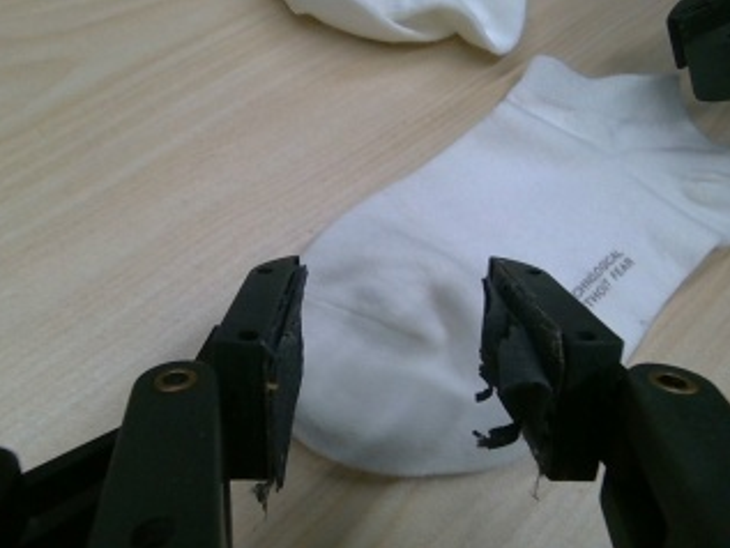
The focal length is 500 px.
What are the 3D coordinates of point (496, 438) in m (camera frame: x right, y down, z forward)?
(0.031, 0.039, 0.120)

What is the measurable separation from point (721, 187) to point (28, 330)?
0.222 meters

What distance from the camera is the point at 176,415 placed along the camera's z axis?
6.1 cm

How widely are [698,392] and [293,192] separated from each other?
11.3cm

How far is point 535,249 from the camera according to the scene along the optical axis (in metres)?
0.153

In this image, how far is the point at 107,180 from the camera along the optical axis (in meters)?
0.140

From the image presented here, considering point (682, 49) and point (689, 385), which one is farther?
point (682, 49)

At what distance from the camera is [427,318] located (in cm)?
13.6

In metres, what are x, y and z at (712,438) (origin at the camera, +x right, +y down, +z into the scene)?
(0.040, 0.019, 0.058)

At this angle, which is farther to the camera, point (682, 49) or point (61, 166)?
point (682, 49)

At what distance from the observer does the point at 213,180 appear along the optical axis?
5.76 inches

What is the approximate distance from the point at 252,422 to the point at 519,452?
3.02 inches

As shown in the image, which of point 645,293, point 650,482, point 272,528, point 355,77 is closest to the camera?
point 650,482

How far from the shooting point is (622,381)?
7.0cm

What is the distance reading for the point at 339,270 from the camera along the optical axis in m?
0.138

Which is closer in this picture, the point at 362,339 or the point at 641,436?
the point at 641,436

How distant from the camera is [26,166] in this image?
13.8cm

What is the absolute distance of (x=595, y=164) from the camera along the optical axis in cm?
17.6

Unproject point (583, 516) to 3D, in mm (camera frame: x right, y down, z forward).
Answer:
(51, 57, 118)

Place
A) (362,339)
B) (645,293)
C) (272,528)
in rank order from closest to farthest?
(272,528), (362,339), (645,293)

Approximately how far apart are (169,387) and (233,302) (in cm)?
1.9

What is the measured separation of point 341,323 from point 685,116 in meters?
0.166

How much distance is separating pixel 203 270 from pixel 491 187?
3.63 inches
